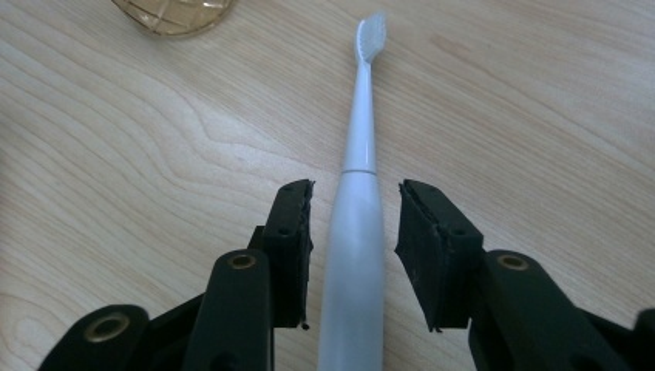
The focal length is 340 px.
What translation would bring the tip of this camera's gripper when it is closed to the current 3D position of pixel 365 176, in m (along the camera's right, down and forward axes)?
(0.007, -0.010, 0.029)

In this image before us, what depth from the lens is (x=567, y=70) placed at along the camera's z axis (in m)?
0.167

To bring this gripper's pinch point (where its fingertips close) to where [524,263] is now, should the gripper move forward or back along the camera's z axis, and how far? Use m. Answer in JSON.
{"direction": "back", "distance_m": 0.045}

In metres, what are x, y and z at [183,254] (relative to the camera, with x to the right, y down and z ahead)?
(-0.067, 0.032, 0.157)

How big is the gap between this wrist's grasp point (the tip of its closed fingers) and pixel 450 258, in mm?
46

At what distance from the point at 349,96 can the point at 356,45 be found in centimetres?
2.7

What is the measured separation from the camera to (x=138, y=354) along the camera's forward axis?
0.169 feet

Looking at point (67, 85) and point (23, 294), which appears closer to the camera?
point (23, 294)

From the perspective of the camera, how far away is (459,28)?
0.177 m

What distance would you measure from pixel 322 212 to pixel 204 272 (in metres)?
0.061

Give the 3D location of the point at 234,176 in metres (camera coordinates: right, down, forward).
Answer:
(-0.045, -0.004, 0.165)

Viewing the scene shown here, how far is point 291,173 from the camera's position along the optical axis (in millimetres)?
163

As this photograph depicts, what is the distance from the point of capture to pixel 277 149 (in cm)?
16.7

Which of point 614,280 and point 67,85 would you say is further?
point 67,85

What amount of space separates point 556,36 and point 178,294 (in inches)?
8.89

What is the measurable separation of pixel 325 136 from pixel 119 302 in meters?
0.123

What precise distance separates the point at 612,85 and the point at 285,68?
0.163m

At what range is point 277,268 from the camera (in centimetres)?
7.4

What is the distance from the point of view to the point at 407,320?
143mm

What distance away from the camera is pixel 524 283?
61 mm

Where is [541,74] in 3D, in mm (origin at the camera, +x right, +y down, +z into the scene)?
(108, -55, 167)

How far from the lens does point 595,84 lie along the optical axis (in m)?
0.164

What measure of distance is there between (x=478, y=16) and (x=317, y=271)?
0.157 m

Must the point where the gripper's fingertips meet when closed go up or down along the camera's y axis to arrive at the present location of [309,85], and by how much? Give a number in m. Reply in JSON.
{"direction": "up", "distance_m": 0.058}

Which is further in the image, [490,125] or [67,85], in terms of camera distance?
[67,85]
